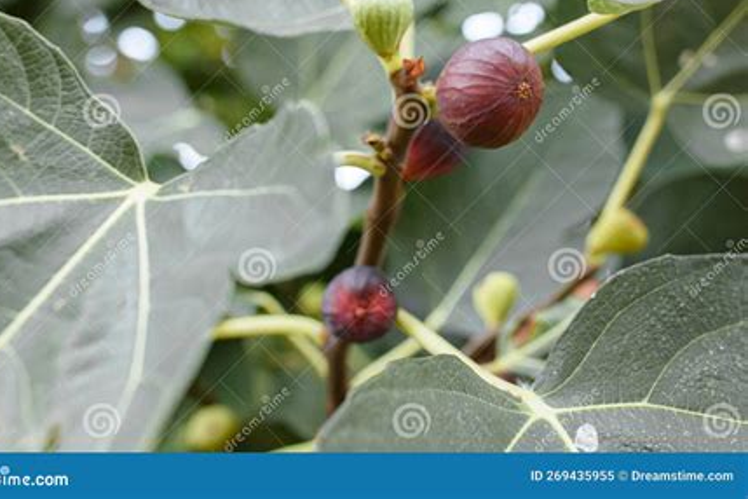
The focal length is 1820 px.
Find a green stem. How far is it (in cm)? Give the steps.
Position in the image: (450, 349)
Opposite edges: (398, 316), (522, 396)
Size in pixels = √((522 - 398)² + (396 - 316)²) = 148 px
Real size ≈ 6.0 cm
Depth = focal length × real size / size in pixels = 1820 × 6.0 / 148 = 73.8 cm
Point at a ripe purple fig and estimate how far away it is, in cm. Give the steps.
Position in the image: (490, 93)
Opposite edges: (459, 138), (522, 46)
Size in pixels = √((522 - 459)² + (138 - 46)²) = 112 px
Real size ≈ 4.2 cm
Depth = focal length × real size / size in pixels = 1820 × 4.2 / 112 = 68.2 cm
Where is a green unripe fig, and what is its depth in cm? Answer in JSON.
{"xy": [384, 20], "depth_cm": 68.1}
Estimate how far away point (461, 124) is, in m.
0.68
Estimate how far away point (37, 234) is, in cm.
70.9
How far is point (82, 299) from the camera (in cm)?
69.0
